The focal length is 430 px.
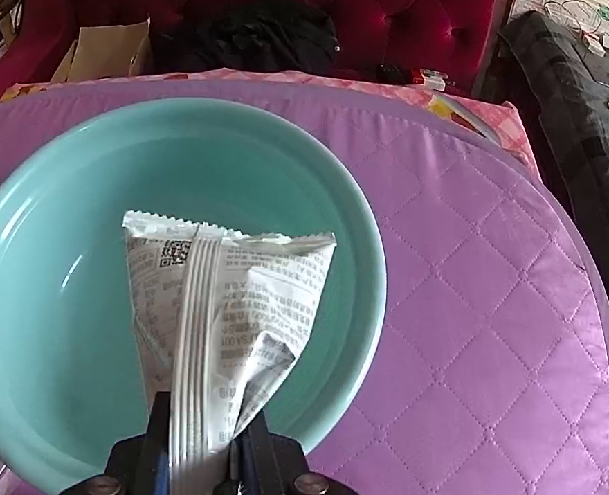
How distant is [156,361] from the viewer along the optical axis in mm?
107

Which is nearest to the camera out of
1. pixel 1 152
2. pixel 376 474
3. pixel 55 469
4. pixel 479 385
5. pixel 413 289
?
pixel 55 469

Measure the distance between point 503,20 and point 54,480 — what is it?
1.453 metres

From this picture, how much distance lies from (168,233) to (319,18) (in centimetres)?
91.4

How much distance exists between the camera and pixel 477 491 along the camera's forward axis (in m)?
0.245

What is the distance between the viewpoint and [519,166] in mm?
396

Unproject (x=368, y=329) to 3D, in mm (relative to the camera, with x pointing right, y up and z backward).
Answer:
(33, -40, -209)

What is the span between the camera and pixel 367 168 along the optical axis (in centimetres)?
38.4

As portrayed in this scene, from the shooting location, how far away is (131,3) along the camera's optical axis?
909 millimetres

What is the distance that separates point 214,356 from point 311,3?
105.0cm

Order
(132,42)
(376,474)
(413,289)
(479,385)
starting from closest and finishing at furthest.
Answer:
1. (376,474)
2. (479,385)
3. (413,289)
4. (132,42)

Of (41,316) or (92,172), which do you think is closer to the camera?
(41,316)

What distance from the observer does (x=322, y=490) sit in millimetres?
71

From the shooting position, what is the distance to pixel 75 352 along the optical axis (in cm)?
27.5

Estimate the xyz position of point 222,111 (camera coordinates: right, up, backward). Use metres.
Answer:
(-0.054, 0.098, -0.288)

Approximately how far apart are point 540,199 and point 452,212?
10.5 cm

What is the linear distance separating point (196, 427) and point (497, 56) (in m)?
1.425

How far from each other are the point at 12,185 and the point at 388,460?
32.7 centimetres

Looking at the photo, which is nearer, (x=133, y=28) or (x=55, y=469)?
(x=55, y=469)

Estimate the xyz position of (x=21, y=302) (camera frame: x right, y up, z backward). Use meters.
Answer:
(-0.201, -0.037, -0.255)

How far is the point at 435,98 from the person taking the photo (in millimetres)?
483

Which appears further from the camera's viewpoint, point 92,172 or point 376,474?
point 92,172

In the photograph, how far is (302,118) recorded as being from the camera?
0.414 meters
